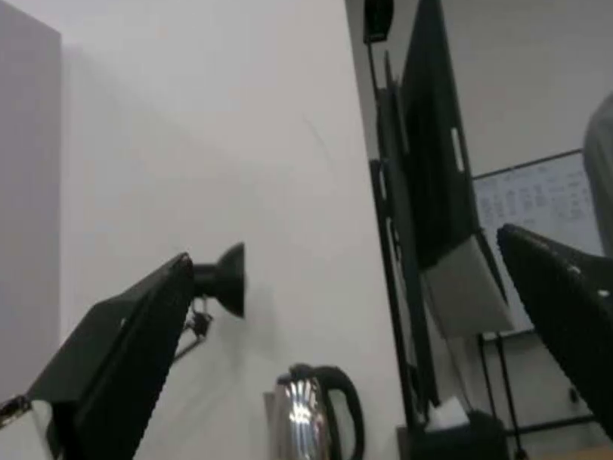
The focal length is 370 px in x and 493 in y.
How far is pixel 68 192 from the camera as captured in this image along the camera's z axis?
1.059 meters

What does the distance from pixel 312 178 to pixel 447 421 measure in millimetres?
531

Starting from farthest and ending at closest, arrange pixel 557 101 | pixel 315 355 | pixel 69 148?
pixel 557 101 → pixel 69 148 → pixel 315 355

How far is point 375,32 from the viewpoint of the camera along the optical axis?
149.5 centimetres

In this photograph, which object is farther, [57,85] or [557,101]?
[557,101]

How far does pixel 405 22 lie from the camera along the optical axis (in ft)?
11.365

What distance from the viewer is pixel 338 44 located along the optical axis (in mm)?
1006

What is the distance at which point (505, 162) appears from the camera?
9.578ft

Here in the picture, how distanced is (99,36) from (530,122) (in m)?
3.063

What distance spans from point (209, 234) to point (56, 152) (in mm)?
514

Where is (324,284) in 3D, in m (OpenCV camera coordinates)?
(0.046, 0.100, 0.915)

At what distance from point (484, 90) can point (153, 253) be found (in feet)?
9.671

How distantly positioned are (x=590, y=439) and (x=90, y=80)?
3.639 m

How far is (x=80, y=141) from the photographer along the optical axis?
1.079 m

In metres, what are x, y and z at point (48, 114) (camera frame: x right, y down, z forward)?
(-0.748, -0.251, 1.057)

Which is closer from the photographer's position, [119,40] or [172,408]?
[172,408]

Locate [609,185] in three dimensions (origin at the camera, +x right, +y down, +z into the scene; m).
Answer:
(1.024, -0.112, 1.203)

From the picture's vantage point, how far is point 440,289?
201.8 cm

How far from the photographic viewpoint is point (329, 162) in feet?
3.153

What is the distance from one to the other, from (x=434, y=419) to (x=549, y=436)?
2.773 metres

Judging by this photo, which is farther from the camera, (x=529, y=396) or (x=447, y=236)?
(x=529, y=396)

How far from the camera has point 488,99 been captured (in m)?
3.019

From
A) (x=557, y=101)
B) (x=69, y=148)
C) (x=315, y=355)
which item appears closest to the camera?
(x=315, y=355)
